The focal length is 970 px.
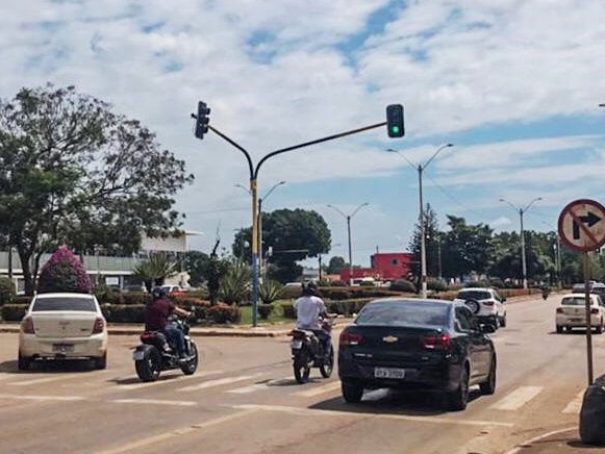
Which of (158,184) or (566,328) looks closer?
(566,328)

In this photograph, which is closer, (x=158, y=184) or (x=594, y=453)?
(x=594, y=453)

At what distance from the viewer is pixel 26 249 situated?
52.1m

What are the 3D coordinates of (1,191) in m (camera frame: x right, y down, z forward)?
(-15.94, -1.90, 50.86)

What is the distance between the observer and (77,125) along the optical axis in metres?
53.0

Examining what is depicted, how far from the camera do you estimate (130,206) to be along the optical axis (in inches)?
2104

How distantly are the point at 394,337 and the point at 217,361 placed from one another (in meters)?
9.26

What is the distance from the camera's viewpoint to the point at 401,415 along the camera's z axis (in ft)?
42.6

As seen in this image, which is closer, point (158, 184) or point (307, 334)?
point (307, 334)

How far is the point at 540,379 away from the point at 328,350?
13.3 feet

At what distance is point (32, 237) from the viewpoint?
51.5 meters

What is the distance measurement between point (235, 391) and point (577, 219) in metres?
6.16

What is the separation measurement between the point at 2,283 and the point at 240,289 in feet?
36.9

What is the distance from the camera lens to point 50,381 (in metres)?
17.7

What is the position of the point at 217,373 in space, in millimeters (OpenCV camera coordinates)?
(-1682, 2878, 19083)

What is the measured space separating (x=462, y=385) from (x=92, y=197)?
41237mm

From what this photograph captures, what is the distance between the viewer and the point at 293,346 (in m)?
17.1

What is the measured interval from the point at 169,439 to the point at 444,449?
118 inches

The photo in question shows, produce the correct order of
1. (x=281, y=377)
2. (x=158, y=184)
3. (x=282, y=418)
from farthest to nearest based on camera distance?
(x=158, y=184), (x=281, y=377), (x=282, y=418)

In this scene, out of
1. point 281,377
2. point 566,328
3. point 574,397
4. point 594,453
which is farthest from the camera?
point 566,328

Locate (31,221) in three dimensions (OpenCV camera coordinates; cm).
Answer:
(-1431, -30, 5084)

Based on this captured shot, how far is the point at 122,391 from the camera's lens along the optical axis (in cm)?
1585

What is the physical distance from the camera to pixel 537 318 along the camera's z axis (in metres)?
50.4
